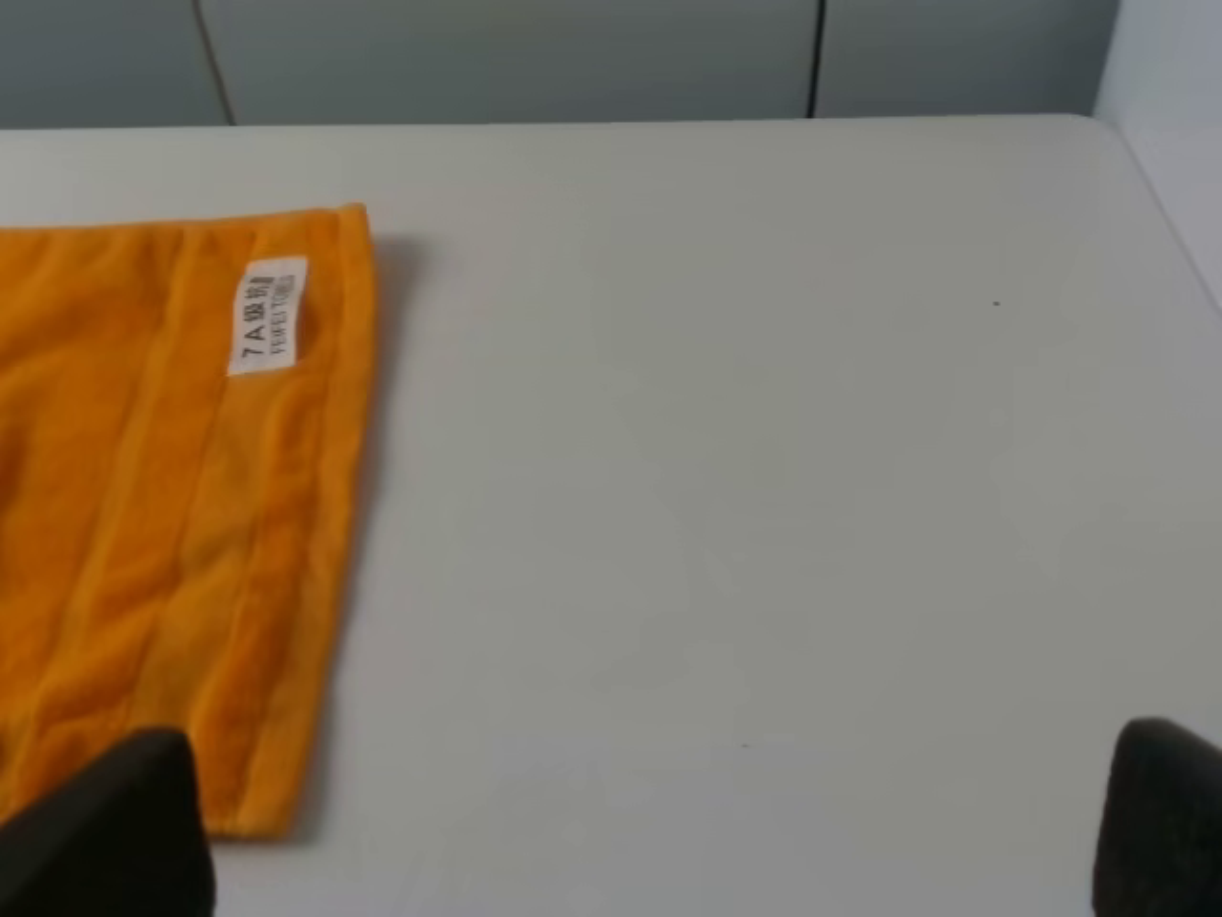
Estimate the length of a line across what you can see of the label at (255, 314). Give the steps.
Real span ≈ 2.8 cm
Endpoints: (232, 311), (297, 320)
Span in pixels = sqrt((297 - 232)^2 + (320 - 311)^2) = 66 px
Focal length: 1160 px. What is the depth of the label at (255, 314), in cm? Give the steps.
Distance from the camera = focal length * real span / span in pixels = 1160 * 2.8 / 66 = 49.2 cm
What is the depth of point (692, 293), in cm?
53.4
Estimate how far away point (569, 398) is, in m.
0.49
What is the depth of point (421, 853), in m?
0.37
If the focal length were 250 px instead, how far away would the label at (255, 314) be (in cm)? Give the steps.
Distance from the camera = focal length * real span / span in pixels = 250 * 2.8 / 66 = 10.6 cm
